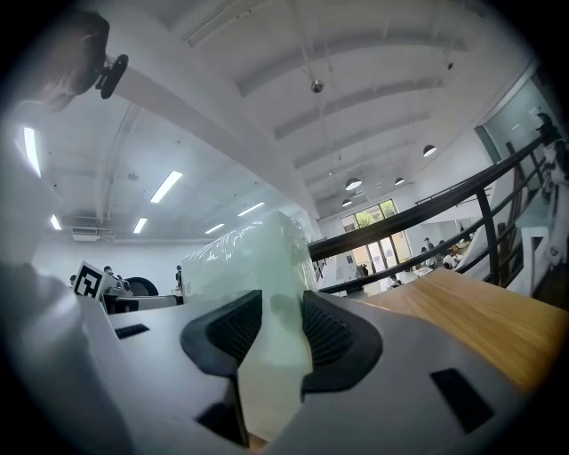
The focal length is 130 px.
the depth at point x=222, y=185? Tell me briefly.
14.5 feet, roughly.

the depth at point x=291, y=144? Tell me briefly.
11.8 feet, roughly.

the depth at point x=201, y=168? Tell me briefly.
10.7 feet, roughly.

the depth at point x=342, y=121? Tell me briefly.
10.0 feet, roughly.

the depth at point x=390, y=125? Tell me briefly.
10.7 feet, roughly.

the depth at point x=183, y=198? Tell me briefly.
13.7 feet, roughly.

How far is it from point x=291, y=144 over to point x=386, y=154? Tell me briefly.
Roughly 14.6 feet.

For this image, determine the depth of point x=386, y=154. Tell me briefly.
15.1 feet or so.

